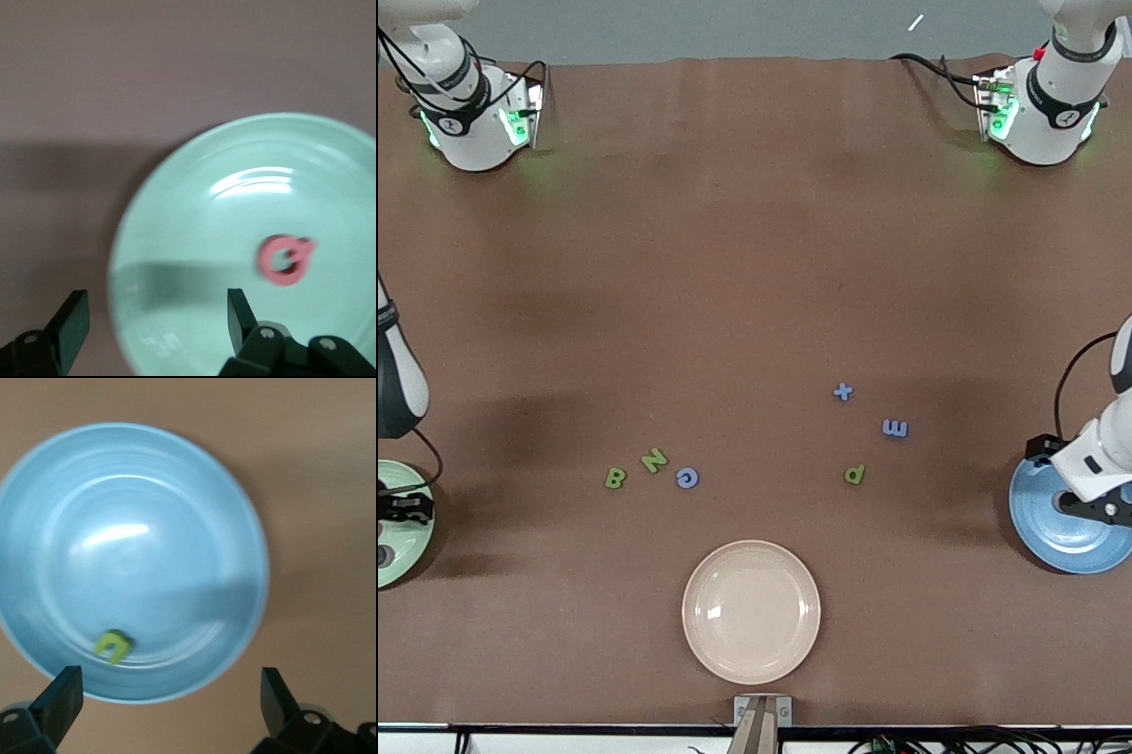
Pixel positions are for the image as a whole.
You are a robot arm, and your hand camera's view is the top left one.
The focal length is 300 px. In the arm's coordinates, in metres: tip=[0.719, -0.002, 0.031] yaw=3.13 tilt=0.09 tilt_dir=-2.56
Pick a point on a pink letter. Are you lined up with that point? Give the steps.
Pink letter: pixel (284, 258)
Where the gripper would land: (156, 282)
Gap right in the image ≈ 0.083 m
Gap up in the image ≈ 0.012 m
Image right, in the arm's axes = (cos(yaw), sin(yaw)) = (cos(3.13), sin(3.13)) = (-1.000, 0.012)
Image up, in the arm's axes = (-sin(yaw), cos(yaw)) = (-0.012, -1.000)
Move = gap right * image right + gap up * image up = 0.083 * (-1.000, 0.012) + 0.012 * (-0.012, -1.000) = (-0.083, -0.011) m
New position = tip + move = (0.719, -0.002) + (-0.083, -0.011) = (0.636, -0.013) m
Distance to move = sqrt((-0.083)^2 + (-0.011)^2) = 0.084 m
Lined up (within 0.02 m)? 0.084 >= 0.02, so no
